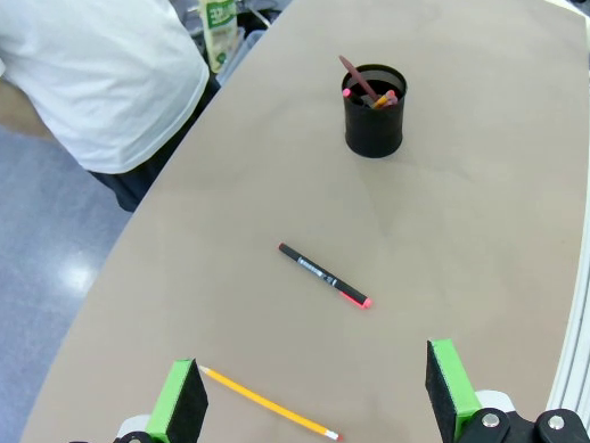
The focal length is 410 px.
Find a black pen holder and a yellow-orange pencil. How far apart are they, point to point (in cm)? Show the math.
Black pen holder: pixel (375, 114), depth ≈ 48.2 cm
Yellow-orange pencil: pixel (270, 404), depth ≈ 43.5 cm
Offset across the image ≈ 35.9 cm
Depth offset = 48.2 - 43.5 = 4.7 cm
Distance = sqrt(offset across the image^2 + depth offset^2) = sqrt(35.9^2 + 4.7^2) = 36.2 cm
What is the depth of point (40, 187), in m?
1.924
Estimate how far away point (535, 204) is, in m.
0.500
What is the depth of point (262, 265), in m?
0.514
